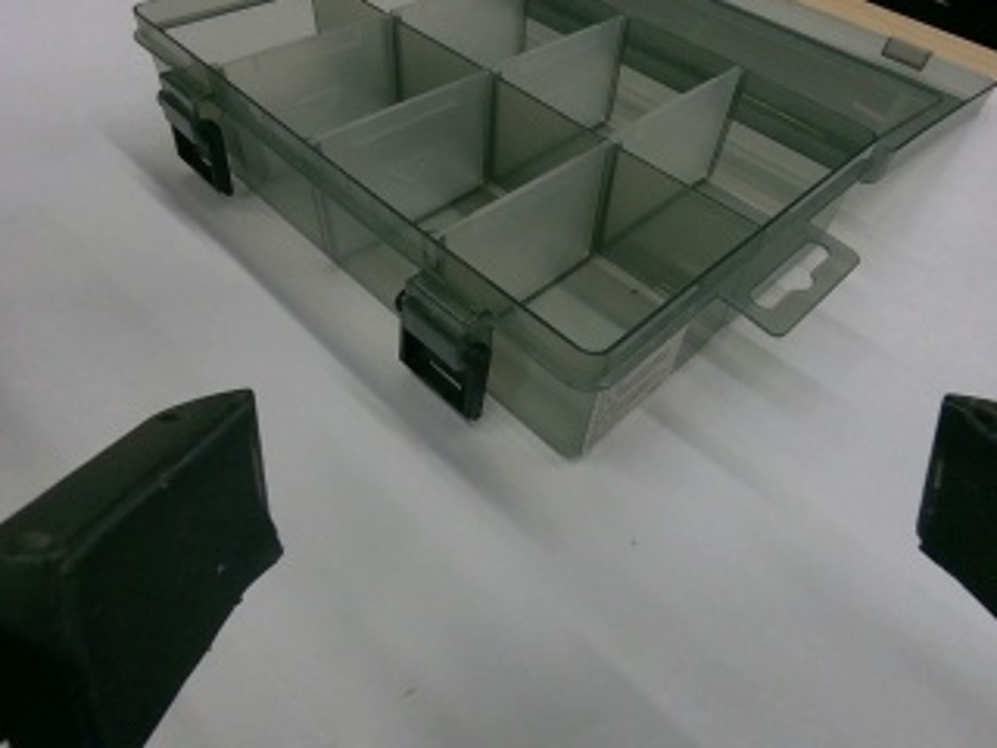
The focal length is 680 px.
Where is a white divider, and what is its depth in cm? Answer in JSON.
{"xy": [565, 70], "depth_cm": 22.8}
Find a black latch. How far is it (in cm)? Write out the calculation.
Pixel: (440, 344)
Edge pixels: (397, 307), (484, 379)
Size in the image = √((484 - 397)² + (379 - 307)²) = 113 px
Actual size ≈ 2.7 cm
Depth = focal length · actual size / size in the image = 680 · 2.7 / 113 = 16.2 cm
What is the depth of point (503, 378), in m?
0.164
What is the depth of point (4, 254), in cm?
19.7
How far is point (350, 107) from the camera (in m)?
0.232
